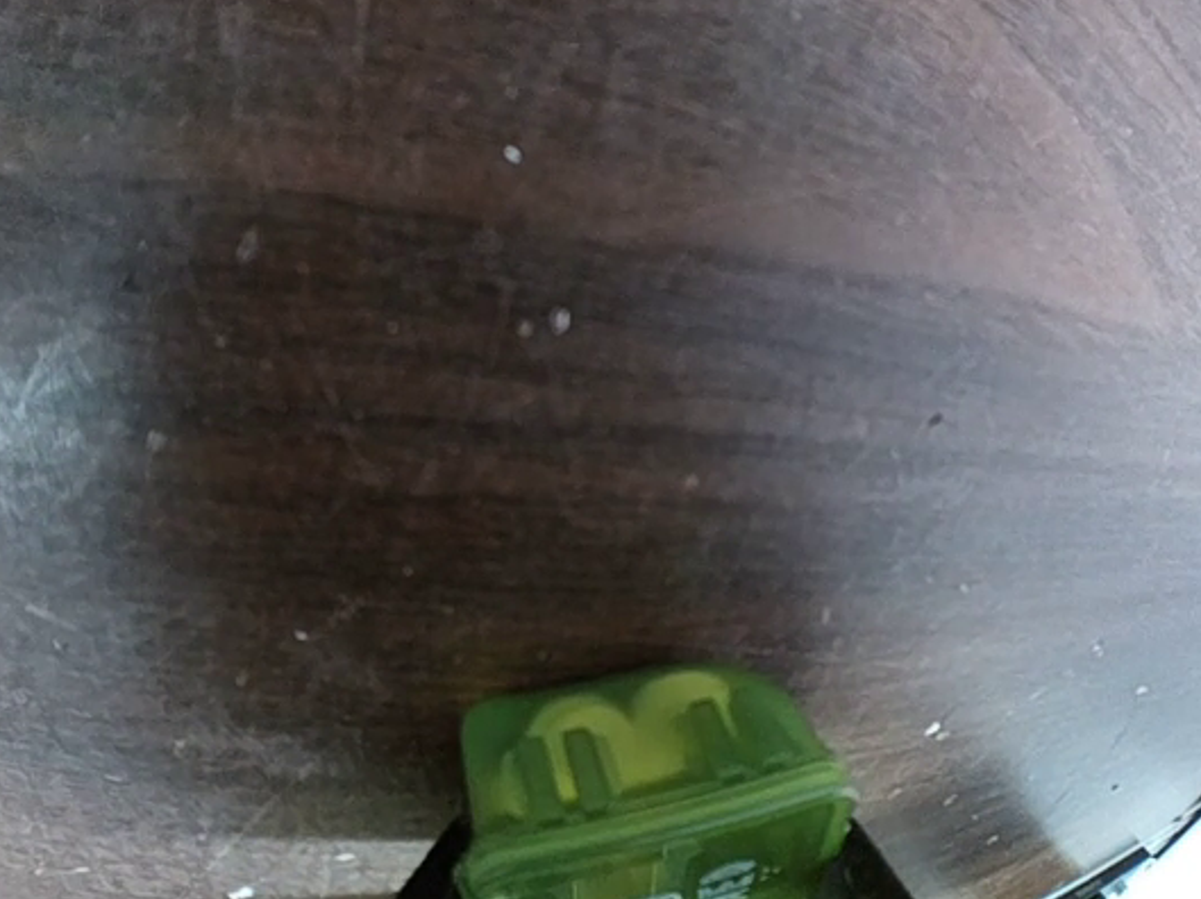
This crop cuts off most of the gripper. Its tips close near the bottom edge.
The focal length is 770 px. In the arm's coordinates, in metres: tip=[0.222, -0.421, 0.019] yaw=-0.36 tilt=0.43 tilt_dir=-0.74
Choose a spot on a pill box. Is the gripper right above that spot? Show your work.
Pill box: at (654, 829)
Spot straight below the gripper: (652, 859)
Offset right in the picture: about -0.005 m
Offset up in the picture: about 0.029 m
Picture right, in the arm's axes = (cos(yaw), sin(yaw)) = (cos(-0.36), sin(-0.36)) = (0.936, -0.352)
Picture up, in the arm's axes = (-sin(yaw), cos(yaw)) = (0.352, 0.936)
Move = offset right * picture right + offset up * picture up = -0.005 * (0.936, -0.352) + 0.029 * (0.352, 0.936) = (0.006, 0.029) m
Goal = tip + move = (0.222, -0.421) + (0.006, 0.029) = (0.228, -0.392) m
Distance to move = sqrt(0.006^2 + 0.029^2) = 0.030 m
Lined up (within 0.02 m)? 0.030 >= 0.02, so no
